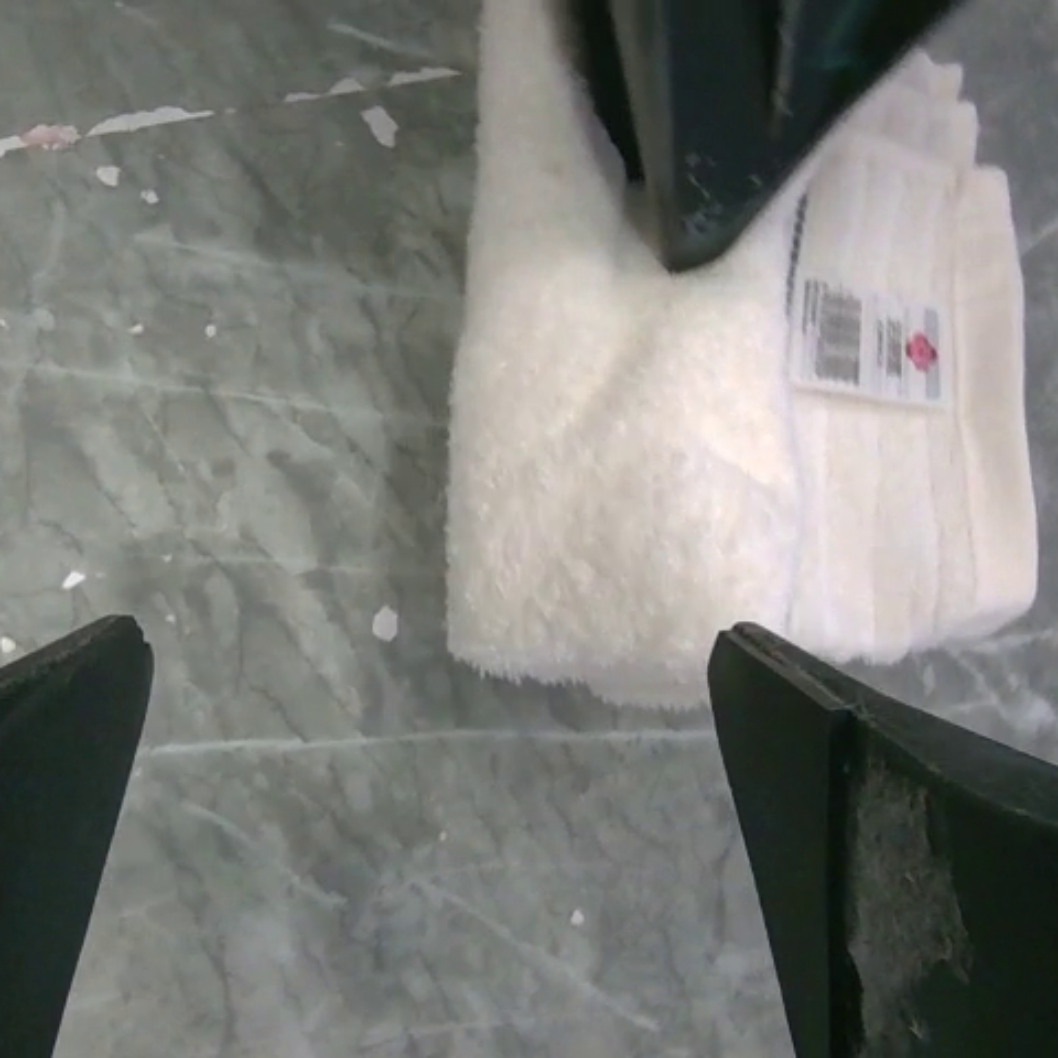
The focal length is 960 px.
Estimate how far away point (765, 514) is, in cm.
18.5
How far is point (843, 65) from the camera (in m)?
0.163
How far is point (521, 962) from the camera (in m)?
0.245
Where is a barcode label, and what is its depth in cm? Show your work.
Pixel: (865, 351)
Edges: (860, 395), (878, 293)
Span in the image = √((878 - 860)² + (395 - 293)²) = 104 px
True span ≈ 2.7 cm
Distance from the camera = focal length · true span / span in the image = 960 · 2.7 / 104 = 24.9 cm
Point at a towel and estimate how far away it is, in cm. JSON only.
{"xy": [737, 428], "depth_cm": 18.7}
